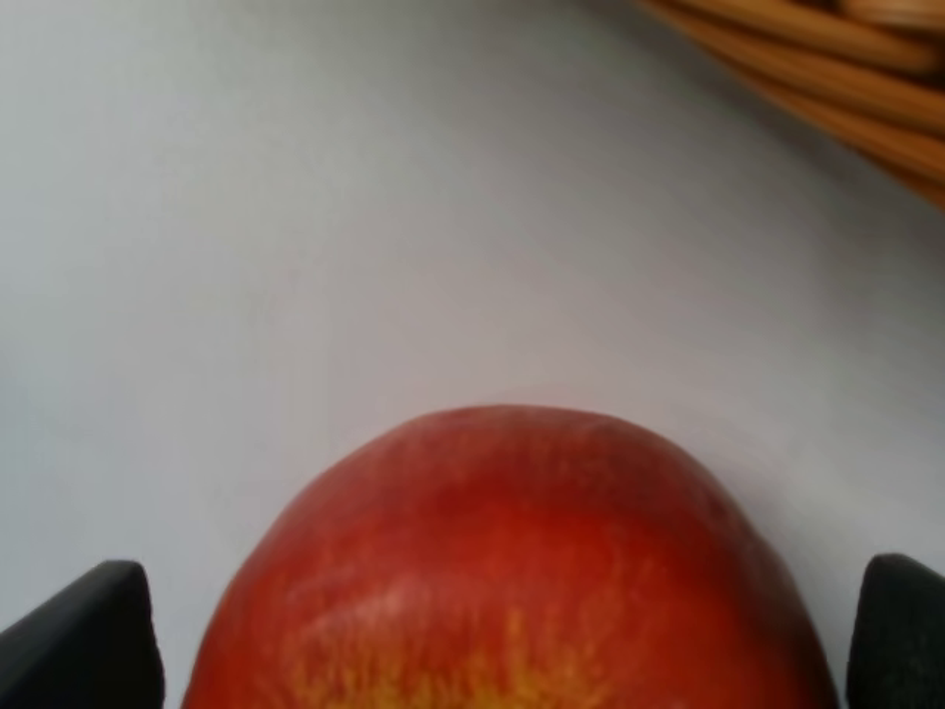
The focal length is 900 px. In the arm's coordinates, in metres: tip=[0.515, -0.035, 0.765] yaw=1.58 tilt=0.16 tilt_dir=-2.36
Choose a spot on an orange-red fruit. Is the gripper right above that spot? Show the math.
Orange-red fruit: at (499, 557)
Where the gripper would land: (507, 468)
Gap right in the image ≈ 0.002 m
Gap up in the image ≈ 0.017 m, after correcting for the viewing angle (in raw pixels, the point is below the landing spot)
Image right, in the arm's axes = (cos(yaw), sin(yaw)) = (cos(1.58), sin(1.58)) = (-0.009, 1.000)
Image up, in the arm's axes = (-sin(yaw), cos(yaw)) = (-1.000, -0.009)
Move = gap right × image right + gap up × image up = 0.002 × (-0.009, 1.000) + 0.017 × (-1.000, -0.009) = (-0.017, 0.002) m
Goal = tip + move = (0.515, -0.035) + (-0.017, 0.002) = (0.498, -0.033) m
Length of the move = √((-0.017)² + 0.002²) = 0.017 m
Lined up (within 0.02 m)? 0.017 < 0.02, so yes
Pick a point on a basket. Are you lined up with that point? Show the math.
Basket: at (854, 67)
Where the gripper would land: (507, 468)
Gap right in the image ≈ 0.032 m
Gap up in the image ≈ 0.065 m
Image right, in the arm's axes = (cos(yaw), sin(yaw)) = (cos(1.58), sin(1.58)) = (-0.009, 1.000)
Image up, in the arm's axes = (-sin(yaw), cos(yaw)) = (-1.000, -0.009)
Move = gap right × image right + gap up × image up = 0.032 × (-0.009, 1.000) + 0.065 × (-1.000, -0.009) = (-0.065, 0.031) m
Goal = tip + move = (0.515, -0.035) + (-0.065, 0.031) = (0.450, -0.004) m
Length of the move = √((-0.065)² + 0.031²) = 0.072 m
Lined up (within 0.02 m)? 0.072 ≥ 0.02, so no
